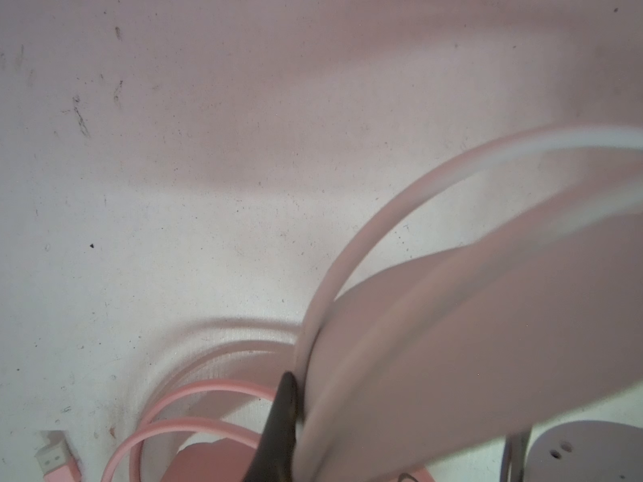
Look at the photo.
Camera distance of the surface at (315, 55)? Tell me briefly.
About 15.6 centimetres from the camera.
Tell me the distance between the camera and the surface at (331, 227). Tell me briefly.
Approximately 17.2 centimetres.
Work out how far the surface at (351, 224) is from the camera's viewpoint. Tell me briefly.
17.3 centimetres, roughly.
